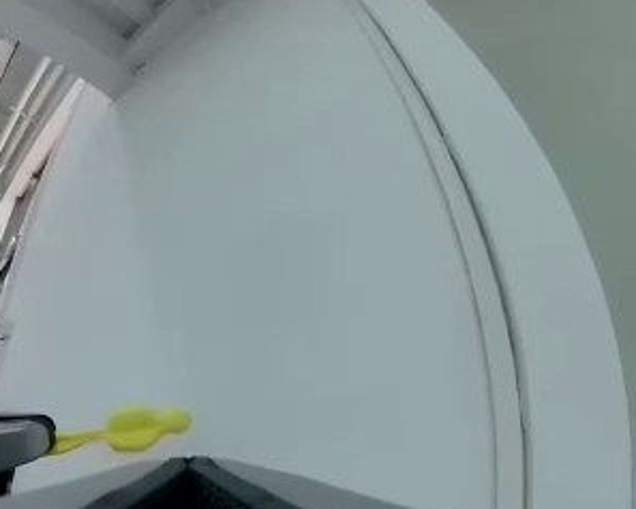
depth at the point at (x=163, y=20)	122.5 centimetres
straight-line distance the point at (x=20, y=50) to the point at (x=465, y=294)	537.0 centimetres
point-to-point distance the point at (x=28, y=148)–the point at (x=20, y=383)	465.9 centimetres
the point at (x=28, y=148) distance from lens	351.2 centimetres
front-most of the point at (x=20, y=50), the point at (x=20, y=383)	the point at (x=20, y=383)
